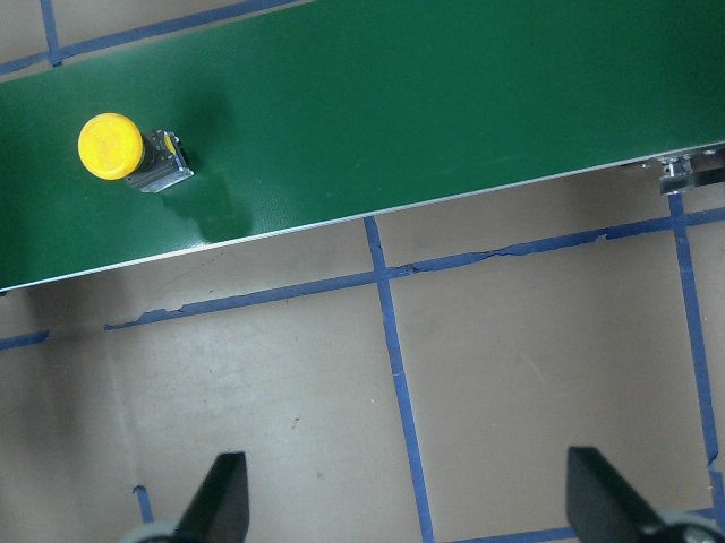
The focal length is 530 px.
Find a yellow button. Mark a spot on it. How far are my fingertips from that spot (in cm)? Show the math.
Where the fingertips would meet: pixel (403, 461), depth ~ 16.0 cm
Yellow button: pixel (109, 140), depth ~ 30.2 cm
Ahead = object depth - fingertip depth = 30.2 - 16.0 = 14.2 cm
Right of the fingertips ~ -15.8 cm
Down from the fingertips ~ -13.3 cm
Straight-line distance = sqrt(ahead**2 + right**2 + down**2) = sqrt(14.2**2 + (-15.8)**2 + (-13.3)**2) = 25.1 cm
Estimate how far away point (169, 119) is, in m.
0.37
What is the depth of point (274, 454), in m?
0.46
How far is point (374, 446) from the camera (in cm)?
45.3
